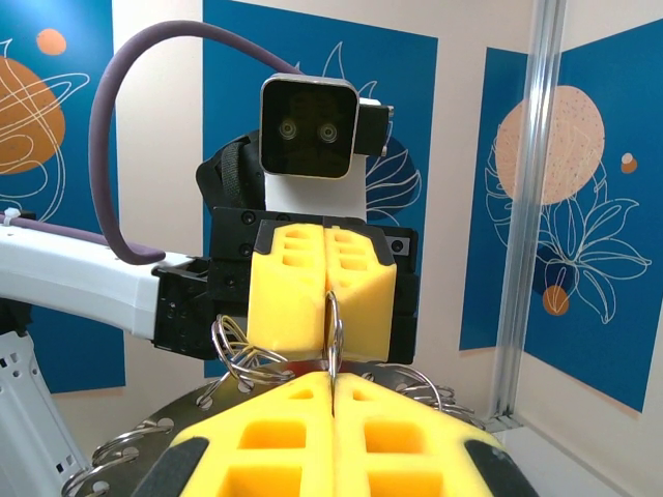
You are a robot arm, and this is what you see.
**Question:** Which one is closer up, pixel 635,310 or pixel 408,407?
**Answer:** Pixel 408,407

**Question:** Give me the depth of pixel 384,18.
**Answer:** 70.4 cm

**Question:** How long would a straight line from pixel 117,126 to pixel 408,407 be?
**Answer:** 65.5 cm

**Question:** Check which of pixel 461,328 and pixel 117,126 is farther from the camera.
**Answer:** Pixel 461,328

